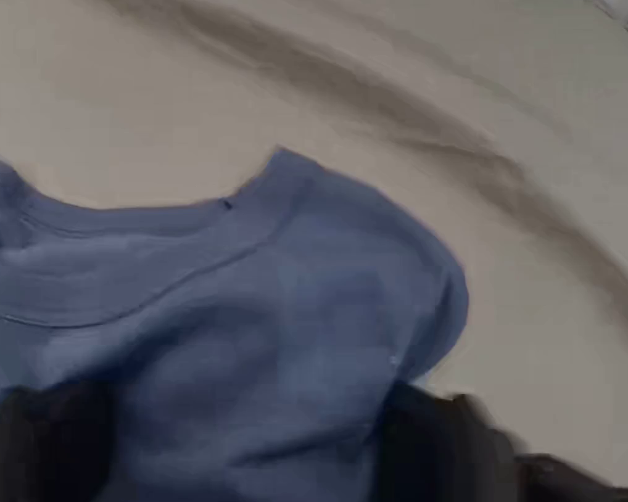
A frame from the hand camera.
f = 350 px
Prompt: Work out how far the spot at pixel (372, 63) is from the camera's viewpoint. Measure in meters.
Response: Approx. 0.181 meters

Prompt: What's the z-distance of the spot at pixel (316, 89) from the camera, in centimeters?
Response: Approx. 16.1 centimeters

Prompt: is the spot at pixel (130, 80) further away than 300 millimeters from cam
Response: Nope

